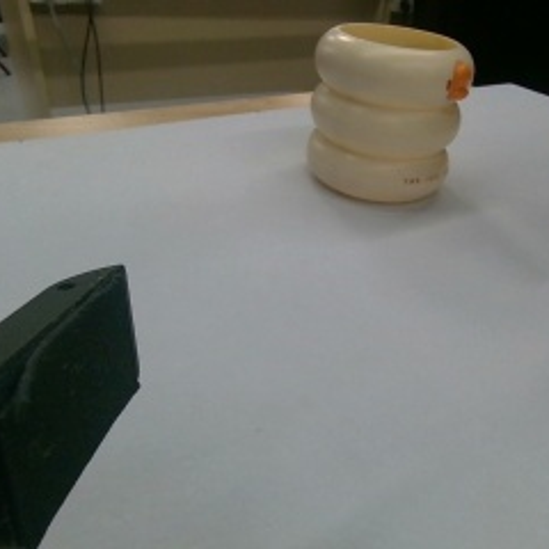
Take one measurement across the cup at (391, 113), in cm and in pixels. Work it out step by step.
Real size ≈ 9.7 cm
Edges: (311, 104), (459, 122)
Apparent size = √((459 - 311)² + (122 - 104)²) = 149 px
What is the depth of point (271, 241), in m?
0.289
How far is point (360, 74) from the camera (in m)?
0.295
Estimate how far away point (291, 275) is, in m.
0.263
